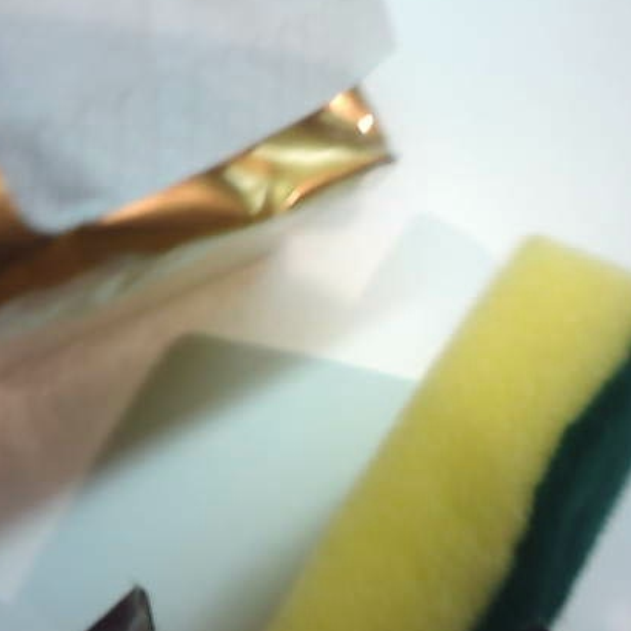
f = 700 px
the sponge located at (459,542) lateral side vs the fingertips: right
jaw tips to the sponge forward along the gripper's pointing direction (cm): 5.4
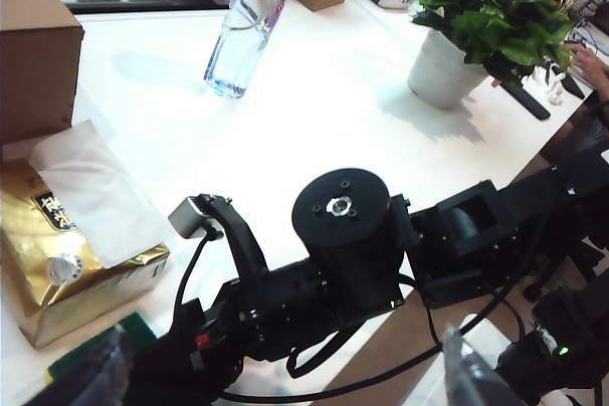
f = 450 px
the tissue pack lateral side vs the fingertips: left
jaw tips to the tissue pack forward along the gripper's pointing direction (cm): 16.9
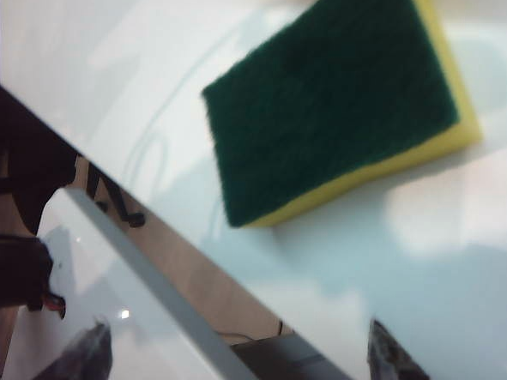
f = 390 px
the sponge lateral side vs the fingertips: right
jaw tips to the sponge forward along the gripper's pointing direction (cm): 6.4
